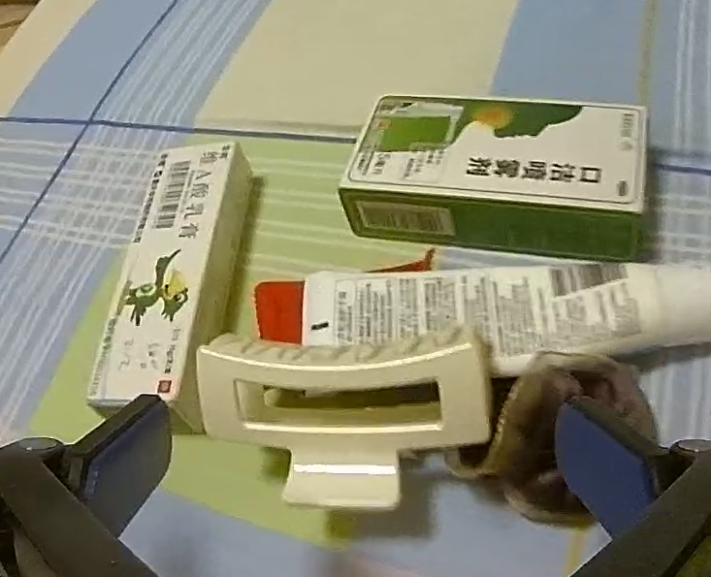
Seen from the camera, the spot at (243, 493) lies at a depth of 24.1 cm.
The distance between the lens and the spot at (527, 10) is 33.9 cm.
Comparing the spot at (390, 327) and the spot at (459, 254), the smaller distance from the camera belongs to the spot at (390, 327).
Along the camera's viewing axis, the spot at (643, 404) is 20.0 cm out.
Seen from the camera, of the spot at (307, 394) and the spot at (213, 189) the further one is the spot at (213, 189).
